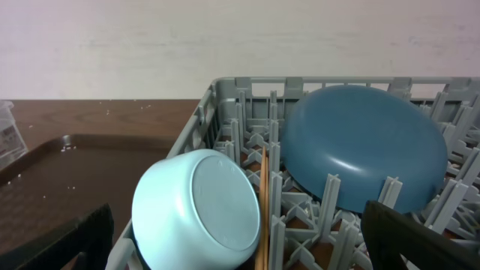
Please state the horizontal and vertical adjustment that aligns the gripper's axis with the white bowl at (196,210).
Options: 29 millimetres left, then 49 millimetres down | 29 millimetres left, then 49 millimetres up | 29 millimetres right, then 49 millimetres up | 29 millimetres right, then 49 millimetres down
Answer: 29 millimetres left, then 49 millimetres down
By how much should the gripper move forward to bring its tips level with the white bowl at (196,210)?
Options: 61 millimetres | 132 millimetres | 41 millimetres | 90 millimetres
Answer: 61 millimetres
